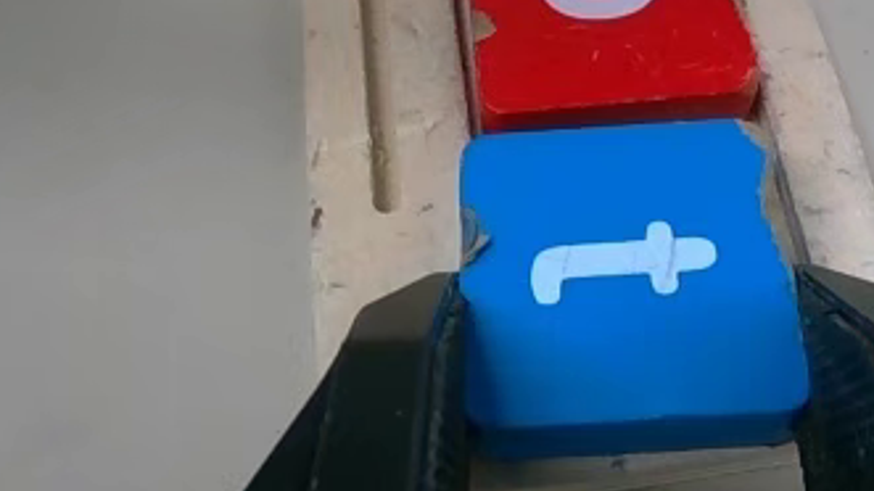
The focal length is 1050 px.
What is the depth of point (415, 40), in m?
0.124
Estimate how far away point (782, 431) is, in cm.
9.1
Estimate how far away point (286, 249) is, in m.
0.118
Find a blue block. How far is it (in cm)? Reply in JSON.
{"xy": [629, 291], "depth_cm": 9.4}
